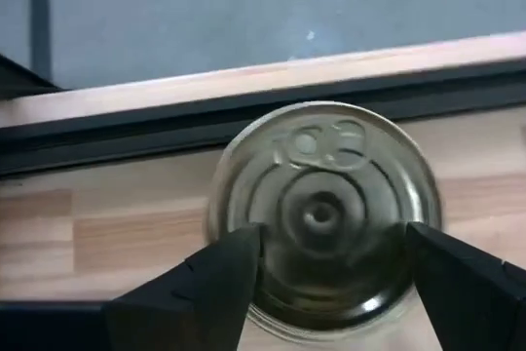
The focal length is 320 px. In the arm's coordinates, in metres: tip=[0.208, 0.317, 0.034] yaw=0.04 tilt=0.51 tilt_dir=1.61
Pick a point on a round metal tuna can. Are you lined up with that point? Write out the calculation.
Round metal tuna can: pixel (323, 175)
Going straight down, the gripper lands at: (333, 233)
Gap right in the picture ≈ -0.003 m
Gap up in the picture ≈ 0.020 m
Picture right, in the arm's axes = (cos(yaw), sin(yaw)) = (cos(0.04), sin(0.04)) = (0.999, 0.040)
Picture up, in the arm's axes = (-sin(yaw), cos(yaw)) = (-0.040, 0.999)
Move = gap right × picture right + gap up × picture up = -0.003 × (0.999, 0.040) + 0.020 × (-0.040, 0.999) = (-0.004, 0.020) m
Target = tip + move = (0.208, 0.317) + (-0.004, 0.020) = (0.204, 0.337) m
Length of the move = √((-0.004)² + 0.020²) = 0.02040 m
Lined up (within 0.02 m)? 0.02040 ≥ 0.02, so no
